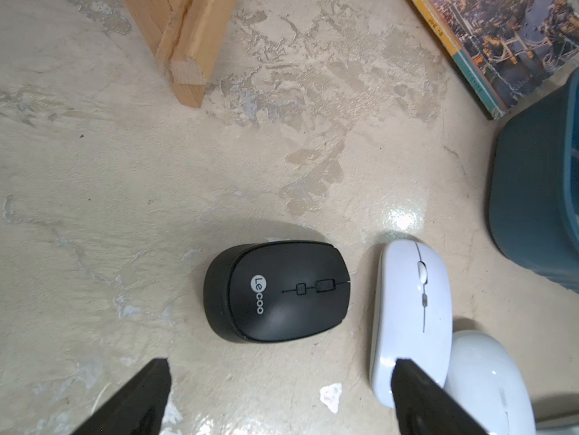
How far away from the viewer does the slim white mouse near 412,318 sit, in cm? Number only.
17.3

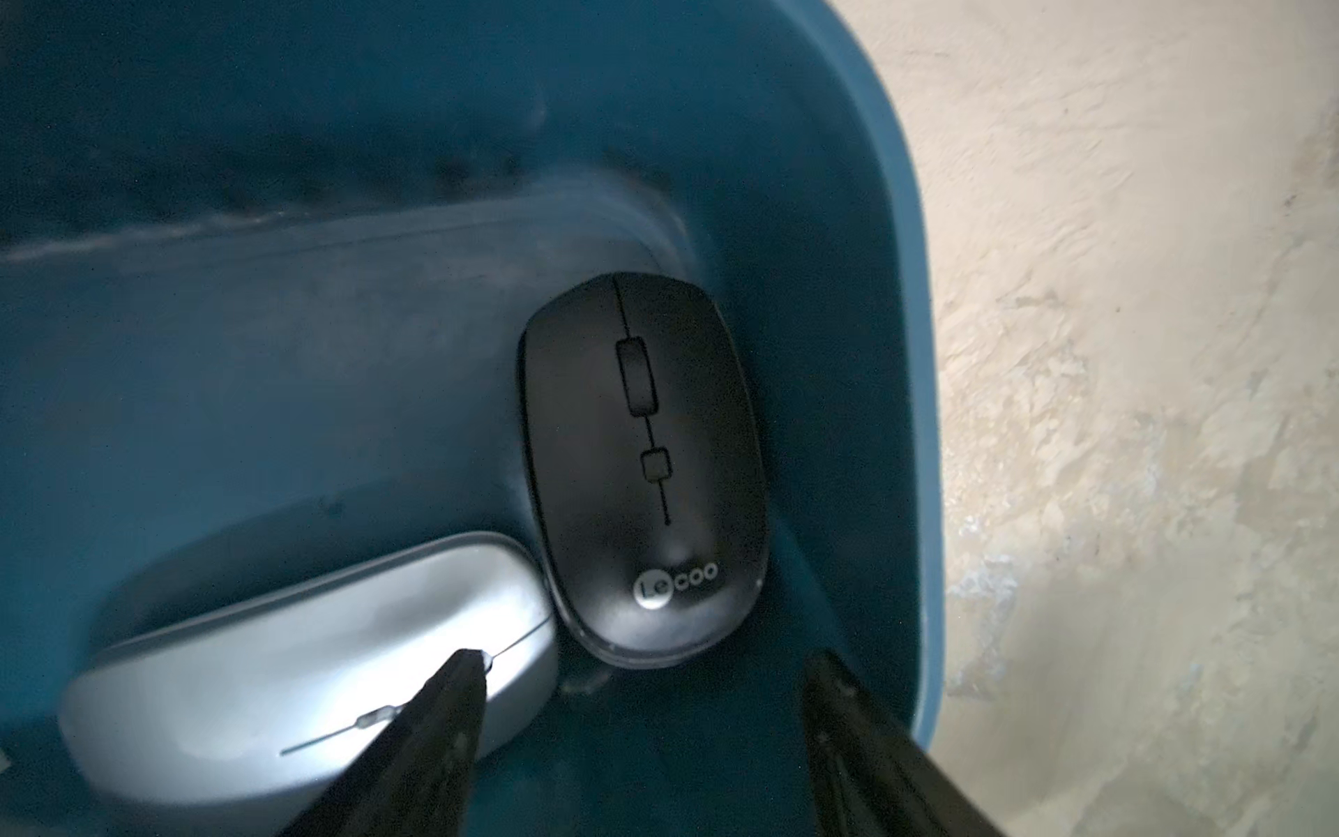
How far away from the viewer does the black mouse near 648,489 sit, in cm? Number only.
10.9

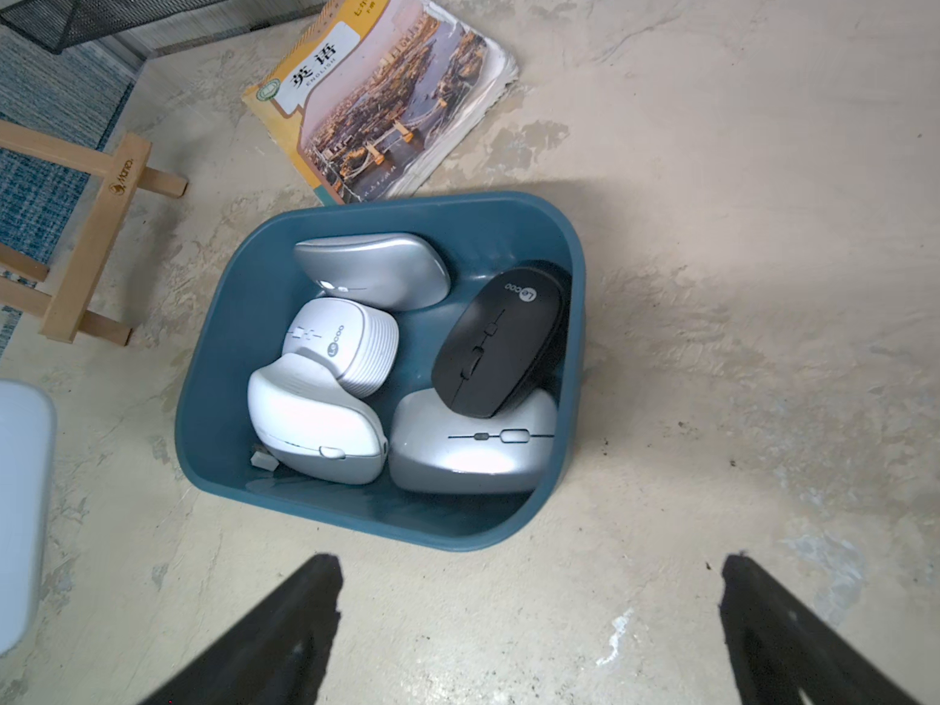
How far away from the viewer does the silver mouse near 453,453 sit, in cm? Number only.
22.5

